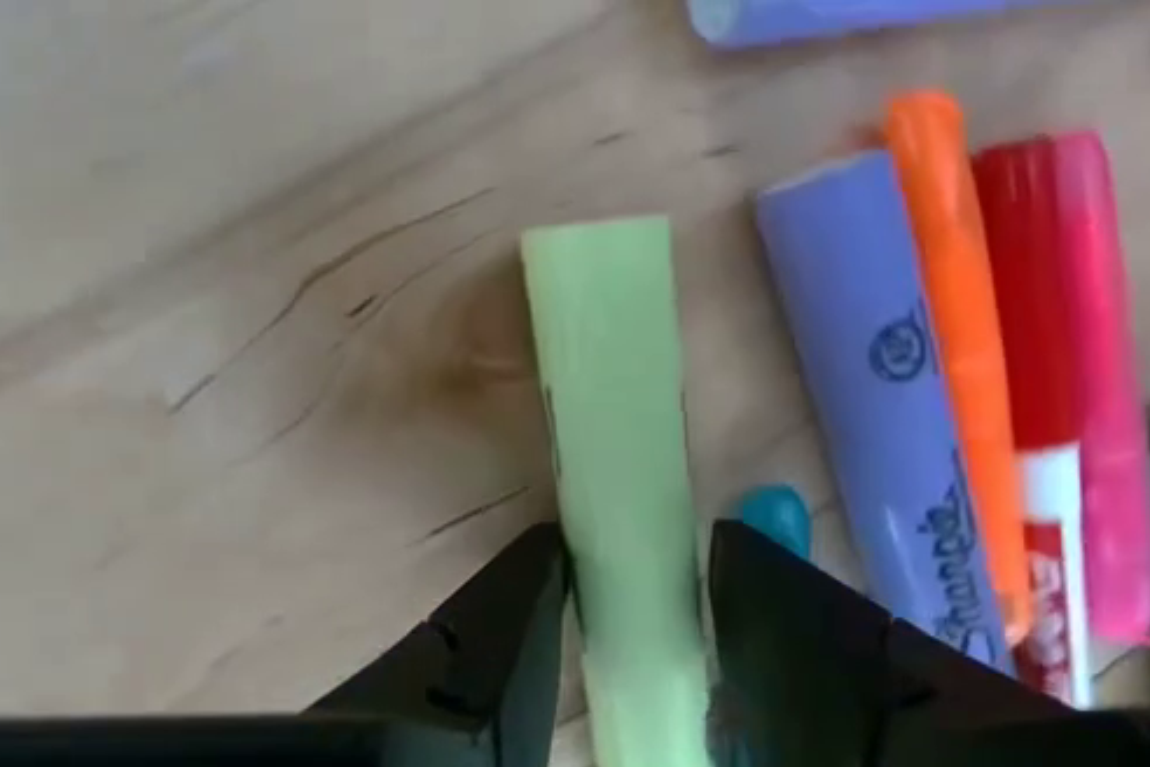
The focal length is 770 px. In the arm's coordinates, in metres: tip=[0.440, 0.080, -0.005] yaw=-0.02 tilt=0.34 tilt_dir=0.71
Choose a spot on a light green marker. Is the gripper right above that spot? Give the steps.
Light green marker: pixel (606, 401)
Where the gripper would land: (645, 554)
Gap right in the image ≈ -0.009 m
Gap up in the image ≈ 0.024 m
Image right, in the arm's axes = (cos(yaw), sin(yaw)) = (cos(-0.02), sin(-0.02)) = (1.000, -0.020)
Image up, in the arm's axes = (-sin(yaw), cos(yaw)) = (0.020, 1.000)
Move = gap right × image right + gap up × image up = -0.009 × (1.000, -0.020) + 0.024 × (0.020, 1.000) = (-0.009, 0.024) m
New position = tip + move = (0.440, 0.080) + (-0.009, 0.024) = (0.431, 0.104) m
Distance to move = √((-0.009)² + 0.024²) = 0.026 m
Lined up (within 0.02 m)? 0.026 ≥ 0.02, so no
